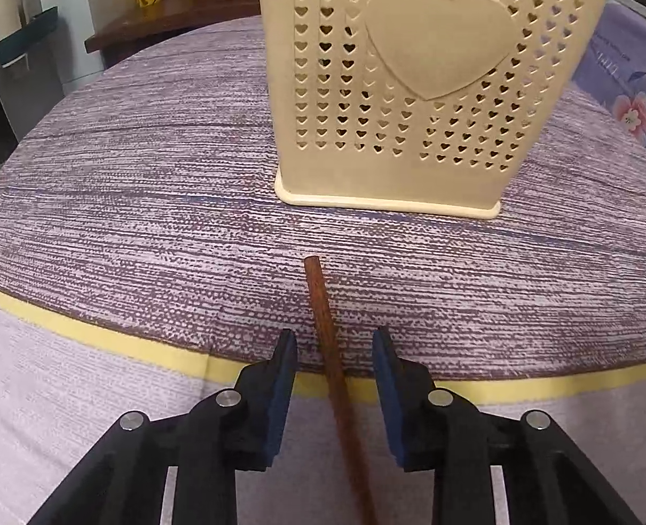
the holder near (419, 71)/the tabletop near (120, 214) farther from lens = tabletop
which nearer the chopstick near (334, 369) vs the spot at (449, 266) = chopstick near (334, 369)
closest between the spot at (400, 204) and the spot at (417, 100) = spot at (417, 100)
distant one of the spot at (357, 420), the spot at (327, 1) = spot at (357, 420)
distance from camera to the spot at (336, 7) (cm) = 8.7
the spot at (313, 508) distance from viewpoint (cm) = 9.4
est. distance the spot at (336, 7) to the spot at (357, 420) (cm) = 15.0
